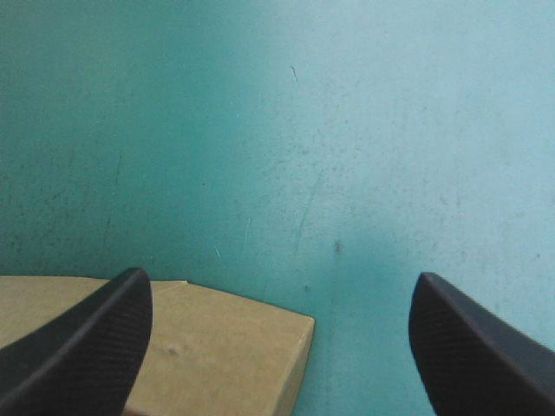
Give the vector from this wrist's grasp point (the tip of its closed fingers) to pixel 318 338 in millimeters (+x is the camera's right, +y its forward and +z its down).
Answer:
(30, 192, 78)

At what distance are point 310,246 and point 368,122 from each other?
105mm

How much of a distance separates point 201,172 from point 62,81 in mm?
161

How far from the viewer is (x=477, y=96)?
1.024 feet

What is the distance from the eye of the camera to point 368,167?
12.69 inches

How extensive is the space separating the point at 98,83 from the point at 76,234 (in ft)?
0.438

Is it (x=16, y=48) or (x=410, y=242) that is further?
(x=16, y=48)

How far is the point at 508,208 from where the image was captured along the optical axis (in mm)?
299

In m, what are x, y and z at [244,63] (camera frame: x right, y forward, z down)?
(-0.026, 0.354, -0.102)

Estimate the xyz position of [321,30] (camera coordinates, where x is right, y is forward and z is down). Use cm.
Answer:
(3.6, 34.3, -12.5)

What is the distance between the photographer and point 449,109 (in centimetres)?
31.5

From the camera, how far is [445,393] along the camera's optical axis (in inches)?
3.96

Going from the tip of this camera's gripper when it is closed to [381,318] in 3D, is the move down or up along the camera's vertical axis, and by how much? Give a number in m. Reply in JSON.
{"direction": "down", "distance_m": 0.061}

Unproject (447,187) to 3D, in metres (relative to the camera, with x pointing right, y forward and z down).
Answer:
(0.123, 0.309, 0.000)

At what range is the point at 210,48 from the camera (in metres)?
0.362

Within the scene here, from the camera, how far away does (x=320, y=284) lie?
1.047 ft

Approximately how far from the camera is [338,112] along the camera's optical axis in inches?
13.10

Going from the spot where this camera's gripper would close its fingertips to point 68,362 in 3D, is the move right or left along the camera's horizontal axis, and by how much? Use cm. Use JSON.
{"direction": "left", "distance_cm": 3.9}

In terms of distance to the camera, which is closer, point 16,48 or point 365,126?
point 365,126

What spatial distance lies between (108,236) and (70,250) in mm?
37

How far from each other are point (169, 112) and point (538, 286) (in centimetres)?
30.5

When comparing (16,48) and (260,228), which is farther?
(16,48)

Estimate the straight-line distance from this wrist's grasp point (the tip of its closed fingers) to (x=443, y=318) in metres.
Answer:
0.043

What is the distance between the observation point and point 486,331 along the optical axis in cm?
8.8

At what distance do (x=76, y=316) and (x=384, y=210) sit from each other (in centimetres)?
25.6
